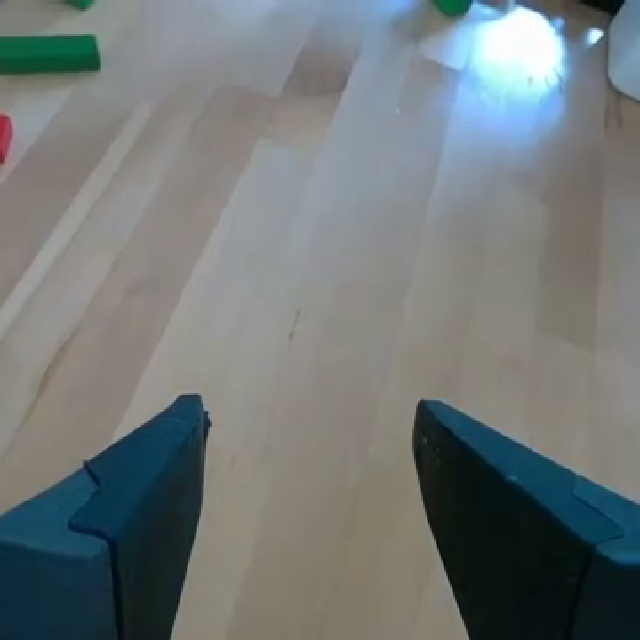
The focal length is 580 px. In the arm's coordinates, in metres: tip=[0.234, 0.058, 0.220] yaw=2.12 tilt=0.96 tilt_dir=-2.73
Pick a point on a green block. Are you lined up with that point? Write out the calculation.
Green block: at (27, 54)
Going straight down, the gripper lands at: (196, 608)
Error right in the image: about -0.155 m
Error up in the image: about 0.360 m
Image right, in the arm's axes = (cos(yaw), sin(yaw)) = (cos(2.12), sin(2.12)) = (-0.522, 0.853)
Image up, in the arm's axes = (-sin(yaw), cos(yaw)) = (-0.853, -0.522)
Move = error right * image right + error up * image up = -0.155 * (-0.522, 0.853) + 0.360 * (-0.853, -0.522) = (-0.226, -0.320) m
Target = tip + move = (0.234, 0.058) + (-0.226, -0.320) = (0.008, -0.262) m
Length of the move = sqrt((-0.226)^2 + (-0.320)^2) = 0.392 m
Lined up (within 0.02 m)? 0.392 >= 0.02, so no
